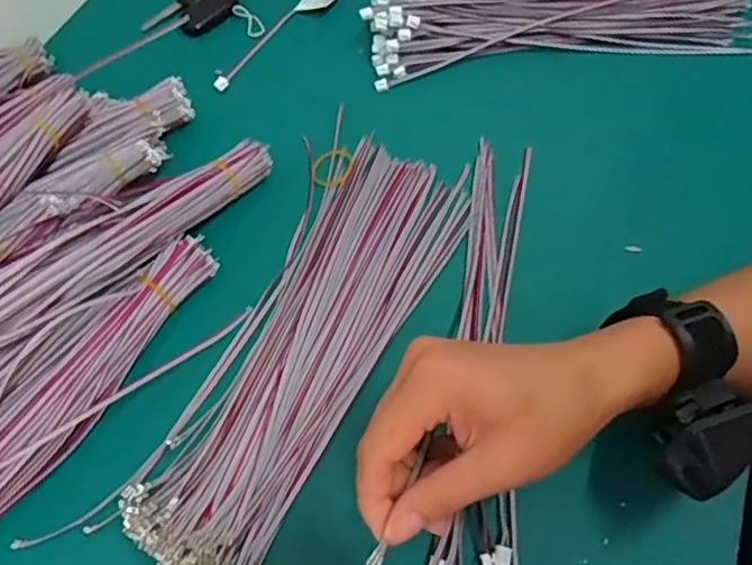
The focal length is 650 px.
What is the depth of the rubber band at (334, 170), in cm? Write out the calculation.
Edges: (311, 166), (350, 166)
True size ≈ 2.8 cm
Size in pixels = 350 - 311 = 39 px
Depth = focal length * true size / size in pixels = 650 * 2.8 / 39 = 46.7 cm
